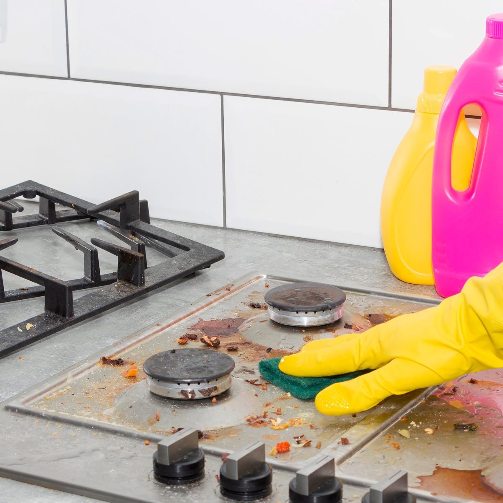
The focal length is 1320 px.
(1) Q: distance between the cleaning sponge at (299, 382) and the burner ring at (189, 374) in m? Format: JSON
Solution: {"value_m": 0.11}
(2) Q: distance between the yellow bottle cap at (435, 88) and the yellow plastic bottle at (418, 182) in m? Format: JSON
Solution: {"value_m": 0.11}
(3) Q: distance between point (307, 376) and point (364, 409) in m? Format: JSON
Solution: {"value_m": 0.08}
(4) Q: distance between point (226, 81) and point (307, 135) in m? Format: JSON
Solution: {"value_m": 0.14}
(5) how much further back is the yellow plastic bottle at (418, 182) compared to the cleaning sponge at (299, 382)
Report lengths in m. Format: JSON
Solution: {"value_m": 0.26}
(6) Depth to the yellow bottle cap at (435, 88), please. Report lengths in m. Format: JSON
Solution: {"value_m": 1.58}
